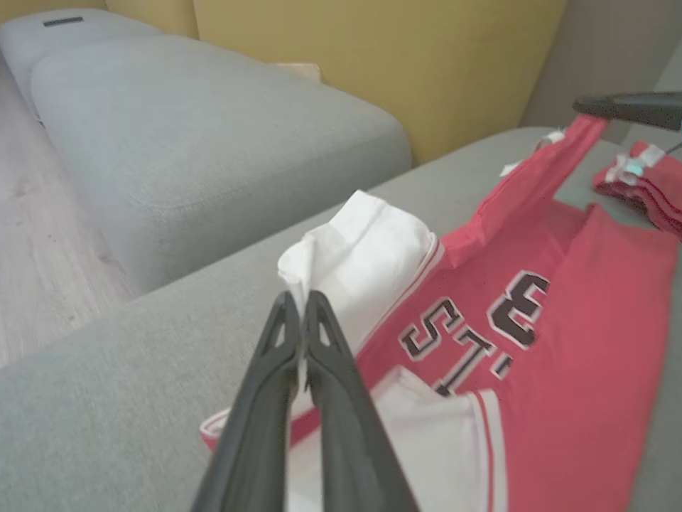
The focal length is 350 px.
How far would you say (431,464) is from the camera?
0.18 metres

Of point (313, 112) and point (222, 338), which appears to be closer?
point (222, 338)

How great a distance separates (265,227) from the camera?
52.9 centimetres

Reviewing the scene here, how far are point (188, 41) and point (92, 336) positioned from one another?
1.19 metres

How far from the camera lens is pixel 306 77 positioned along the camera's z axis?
836 millimetres

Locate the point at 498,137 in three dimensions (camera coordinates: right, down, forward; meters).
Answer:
(0.264, -0.200, 0.623)

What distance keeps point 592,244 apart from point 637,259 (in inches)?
1.46

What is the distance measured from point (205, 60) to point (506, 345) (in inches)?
38.49

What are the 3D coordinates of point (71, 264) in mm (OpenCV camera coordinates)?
(-685, 19, 801)

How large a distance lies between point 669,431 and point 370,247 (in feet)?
0.76

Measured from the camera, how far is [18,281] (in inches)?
29.30

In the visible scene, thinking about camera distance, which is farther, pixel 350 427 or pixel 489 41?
pixel 489 41

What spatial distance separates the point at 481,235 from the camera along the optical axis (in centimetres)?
25.8

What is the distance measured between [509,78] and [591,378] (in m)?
0.68

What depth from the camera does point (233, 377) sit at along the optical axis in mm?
225

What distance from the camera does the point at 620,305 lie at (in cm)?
28.3

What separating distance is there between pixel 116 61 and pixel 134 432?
3.351ft

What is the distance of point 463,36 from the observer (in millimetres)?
631

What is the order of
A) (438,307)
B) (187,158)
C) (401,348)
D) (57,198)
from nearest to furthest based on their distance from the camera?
(401,348), (438,307), (187,158), (57,198)

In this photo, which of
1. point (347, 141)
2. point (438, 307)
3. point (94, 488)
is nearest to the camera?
point (94, 488)

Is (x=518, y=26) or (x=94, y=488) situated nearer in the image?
(x=94, y=488)

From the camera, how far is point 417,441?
189 mm

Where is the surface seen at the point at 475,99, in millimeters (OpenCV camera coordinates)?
(254, -298, 698)
